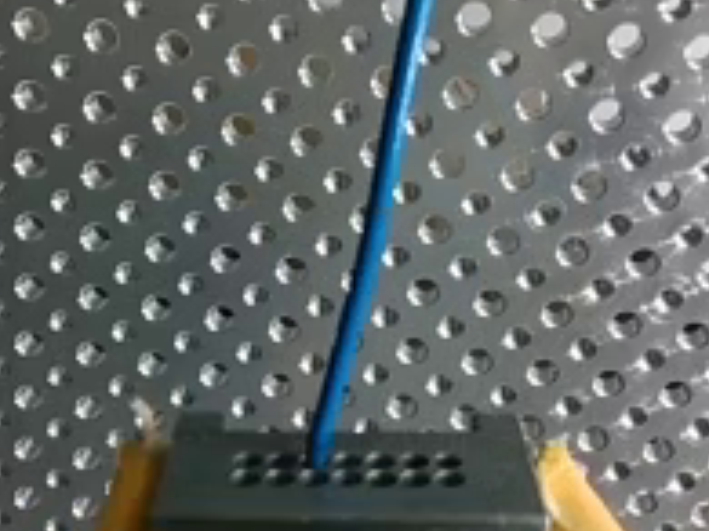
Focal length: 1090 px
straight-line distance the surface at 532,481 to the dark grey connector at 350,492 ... 2.0 centimetres
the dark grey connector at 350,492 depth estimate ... 11.6 centimetres
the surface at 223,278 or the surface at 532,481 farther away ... the surface at 223,278
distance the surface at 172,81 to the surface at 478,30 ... 8.5 centimetres
